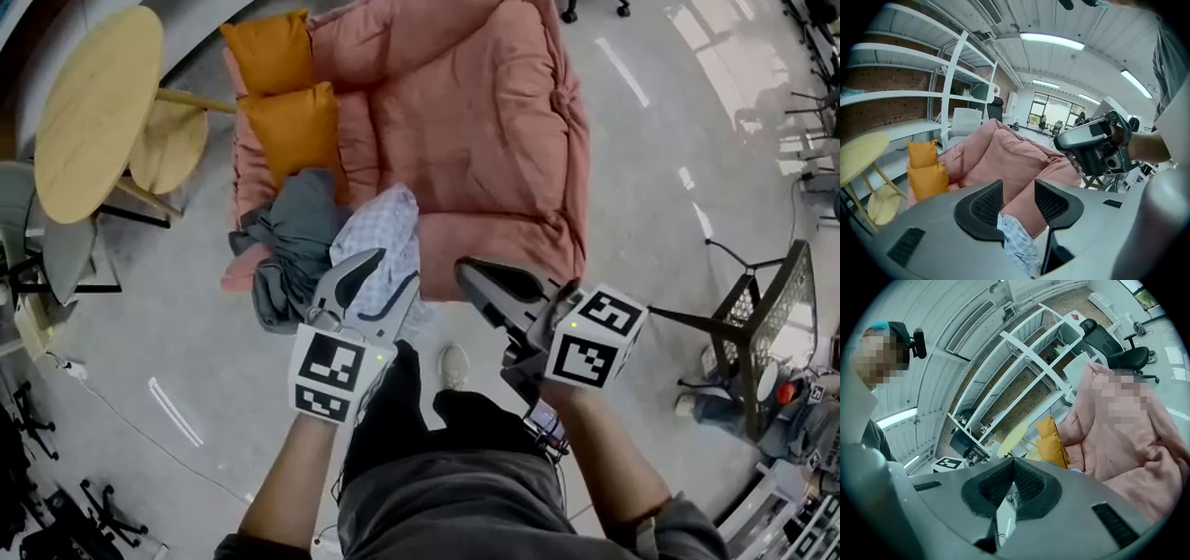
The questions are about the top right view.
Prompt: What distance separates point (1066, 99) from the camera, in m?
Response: 4.484 m.

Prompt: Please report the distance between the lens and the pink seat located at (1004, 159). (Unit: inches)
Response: 15.6 in.

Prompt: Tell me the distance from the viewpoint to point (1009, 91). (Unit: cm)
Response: 417.9 cm.

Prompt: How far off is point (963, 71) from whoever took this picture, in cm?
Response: 90.1 cm.

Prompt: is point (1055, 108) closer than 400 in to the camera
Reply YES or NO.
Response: YES.

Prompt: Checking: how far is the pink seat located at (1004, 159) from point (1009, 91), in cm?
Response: 469.4 cm.

